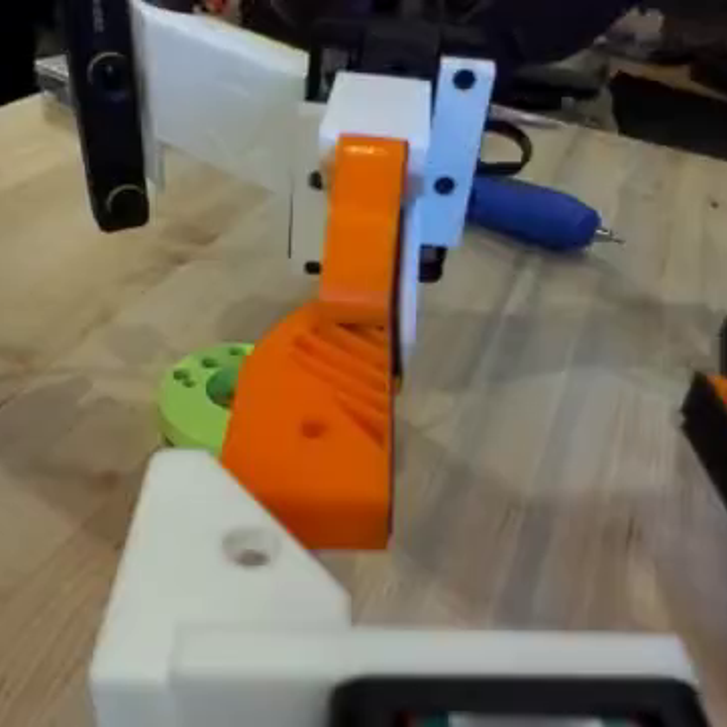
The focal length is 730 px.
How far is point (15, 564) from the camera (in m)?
0.325
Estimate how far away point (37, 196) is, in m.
0.601
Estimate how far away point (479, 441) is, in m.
0.427
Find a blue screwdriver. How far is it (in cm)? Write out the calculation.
Pixel: (520, 209)
Opposite edges: (538, 247), (552, 188)
Apparent span = sqrt((552 - 538)^2 + (247 - 188)^2) = 61 px
Actual span ≈ 4.9 cm
Distance from the camera = focal length * actual span / apparent span = 730 * 4.9 / 61 = 58.6 cm
